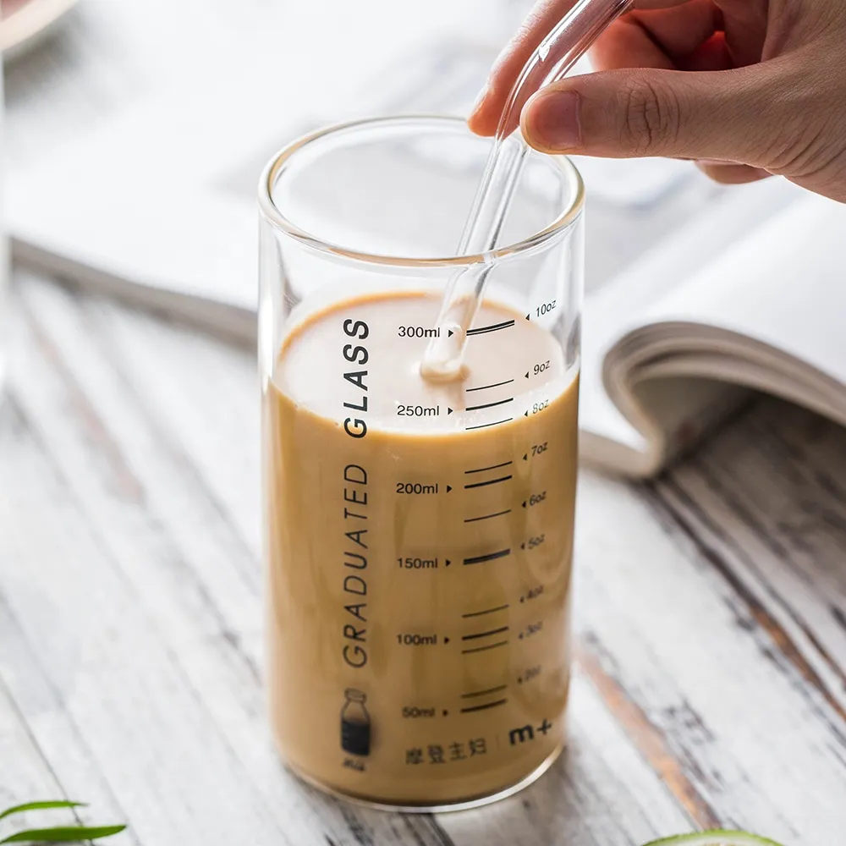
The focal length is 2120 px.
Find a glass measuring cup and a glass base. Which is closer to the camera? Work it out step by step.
Glass measuring cup: pixel (416, 467), depth ≈ 41.7 cm
Glass base: pixel (442, 805), depth ≈ 46.2 cm
Comparison: 41.7 < 46.2
Closer to the camera: glass measuring cup
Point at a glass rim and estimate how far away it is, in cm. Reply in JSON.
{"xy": [405, 261], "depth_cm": 40.0}
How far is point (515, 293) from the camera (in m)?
0.438
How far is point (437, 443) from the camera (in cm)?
41.5
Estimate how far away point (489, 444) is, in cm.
41.8
